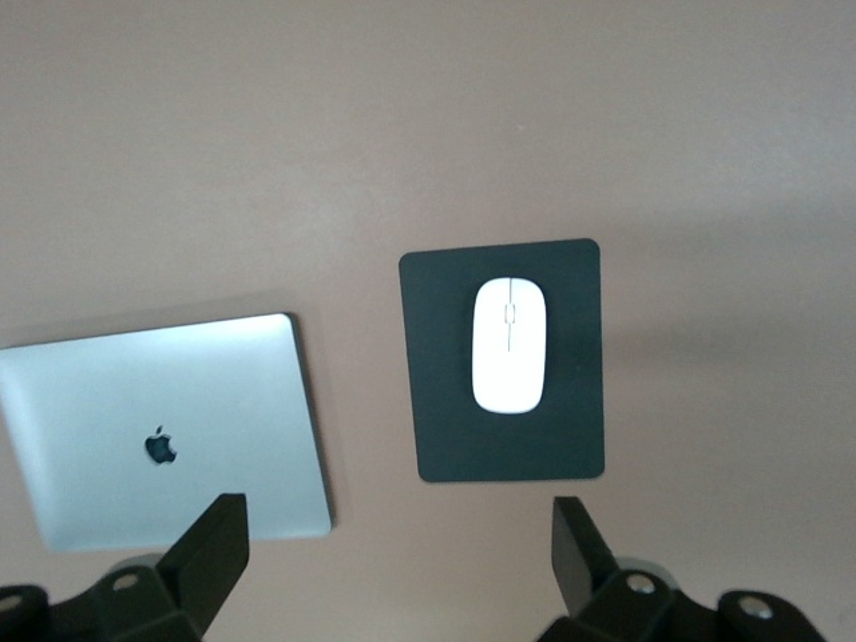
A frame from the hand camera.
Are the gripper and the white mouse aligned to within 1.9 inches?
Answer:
No.
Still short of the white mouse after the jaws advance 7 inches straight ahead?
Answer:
Yes.
